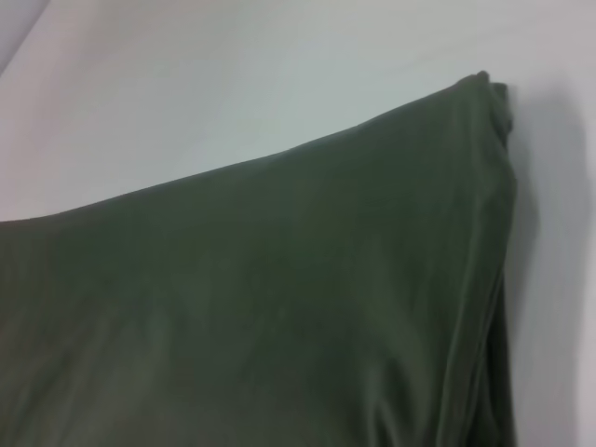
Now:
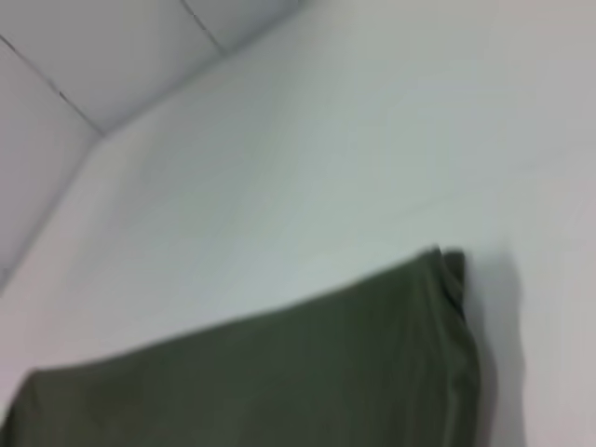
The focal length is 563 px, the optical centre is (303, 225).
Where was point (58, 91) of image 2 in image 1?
out of view
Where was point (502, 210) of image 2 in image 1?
[556, 42]
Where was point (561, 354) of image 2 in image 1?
out of view
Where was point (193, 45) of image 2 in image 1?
out of view
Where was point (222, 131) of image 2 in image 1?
out of view
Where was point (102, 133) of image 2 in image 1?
out of view
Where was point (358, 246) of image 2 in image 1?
[372, 87]
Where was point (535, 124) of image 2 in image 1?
out of view
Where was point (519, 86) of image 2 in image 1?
out of view
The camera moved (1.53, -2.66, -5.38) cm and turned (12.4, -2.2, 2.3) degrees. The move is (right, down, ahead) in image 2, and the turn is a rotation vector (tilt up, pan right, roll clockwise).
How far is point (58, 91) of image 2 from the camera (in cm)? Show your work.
Same point in image 1: out of view, so can't triangulate
Depth ≈ 117.8 cm
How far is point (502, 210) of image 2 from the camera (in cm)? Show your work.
Same point in image 1: (556, 42)
Lens distortion: small
Corrected for the turn = (556, 42) rotated by (-12.4, 2.2, -2.3) degrees = (565, 158)
Disparity in x = 565 - 502 = 63 px
Pixels from centre = 565 - 303 = 262 px
Depth = (focal length * move right - pixels from centre * move ahead) / disparity = (563 * 1.53 - 262 * (-5.38)) / 63 = (861.39 - (-1409.56)) / 63 = 2270.95 / 63 = 36.0 cm
